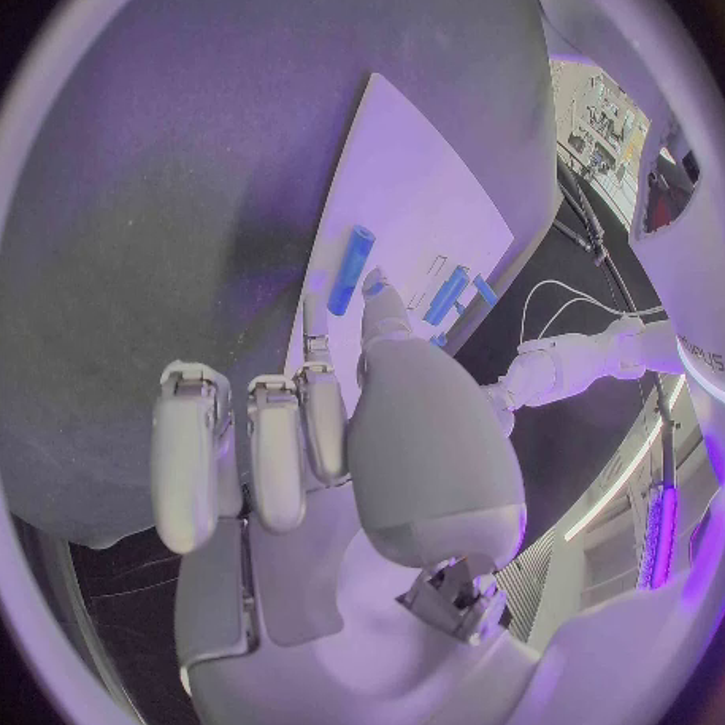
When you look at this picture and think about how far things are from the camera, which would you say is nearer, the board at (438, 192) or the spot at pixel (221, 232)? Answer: The spot at pixel (221, 232), I think.
